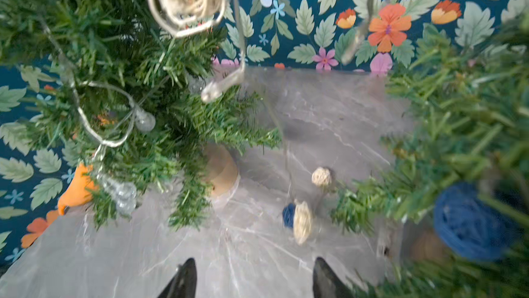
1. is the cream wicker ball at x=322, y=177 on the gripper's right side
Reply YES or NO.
YES.
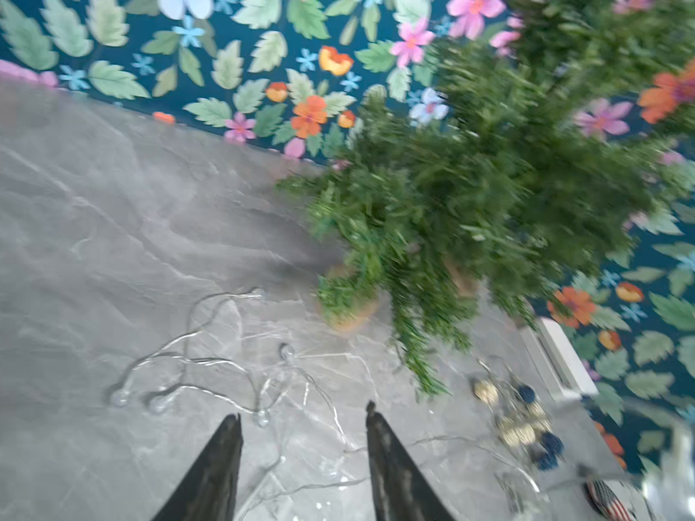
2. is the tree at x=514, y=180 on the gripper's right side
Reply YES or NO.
YES.
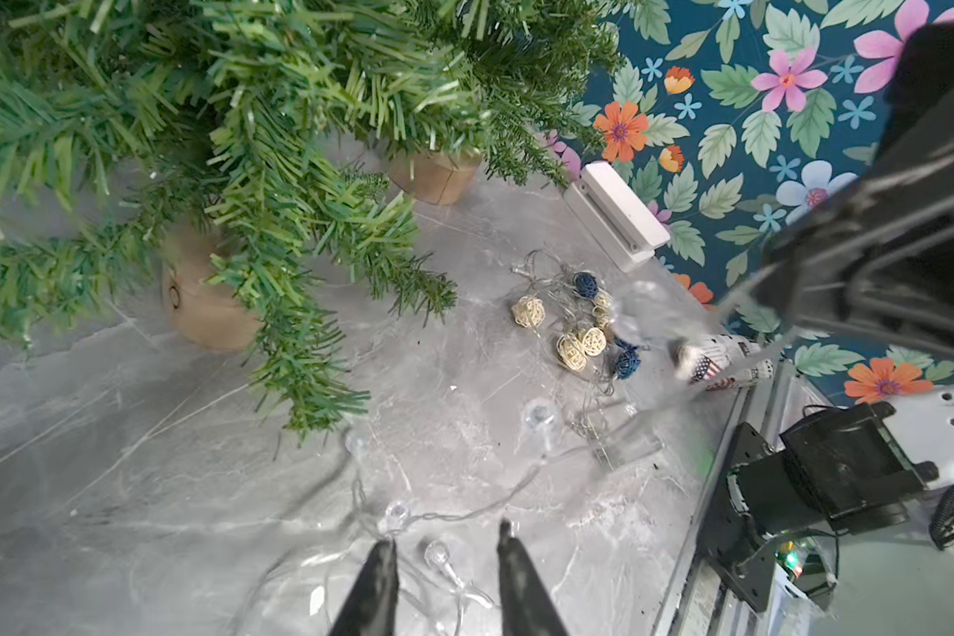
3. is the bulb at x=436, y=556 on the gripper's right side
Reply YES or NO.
NO.
